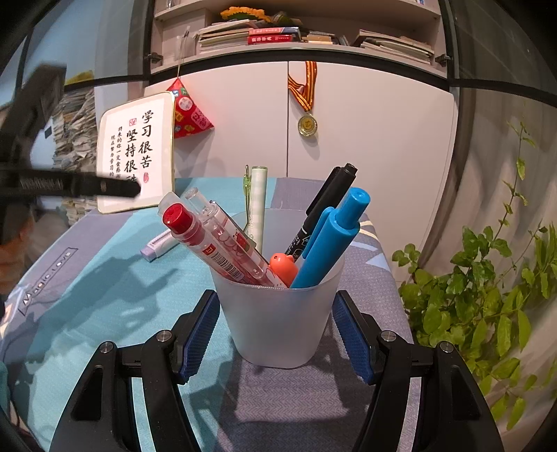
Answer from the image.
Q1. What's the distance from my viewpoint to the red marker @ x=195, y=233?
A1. 0.063 m

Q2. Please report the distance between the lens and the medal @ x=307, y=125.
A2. 0.525 m

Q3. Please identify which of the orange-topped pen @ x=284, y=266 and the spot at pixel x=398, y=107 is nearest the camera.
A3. the orange-topped pen @ x=284, y=266

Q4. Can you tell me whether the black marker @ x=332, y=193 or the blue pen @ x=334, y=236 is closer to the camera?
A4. the blue pen

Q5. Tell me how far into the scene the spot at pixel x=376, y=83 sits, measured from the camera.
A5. 0.427 m

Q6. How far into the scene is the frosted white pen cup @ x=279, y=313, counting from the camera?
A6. 0.092 m

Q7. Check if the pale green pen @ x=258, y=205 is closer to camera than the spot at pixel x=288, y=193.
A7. yes

